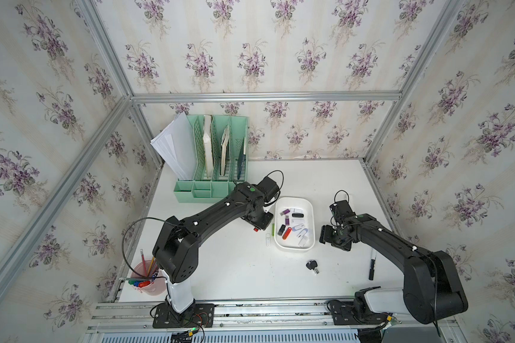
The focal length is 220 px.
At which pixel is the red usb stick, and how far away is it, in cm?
(285, 235), 93.6 cm
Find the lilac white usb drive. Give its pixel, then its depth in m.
(300, 235), 0.931 m
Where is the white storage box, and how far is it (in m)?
(294, 225), 0.963 m
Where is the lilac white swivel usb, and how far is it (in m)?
(294, 228), 0.956 m
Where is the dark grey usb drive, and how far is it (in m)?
(282, 227), 0.955 m
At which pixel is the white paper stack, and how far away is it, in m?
(175, 143), 0.966 m
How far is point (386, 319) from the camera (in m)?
0.716
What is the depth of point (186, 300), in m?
0.619
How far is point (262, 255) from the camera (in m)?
0.899
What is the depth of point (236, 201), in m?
0.568
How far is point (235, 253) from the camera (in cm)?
91.5
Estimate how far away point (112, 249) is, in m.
0.867
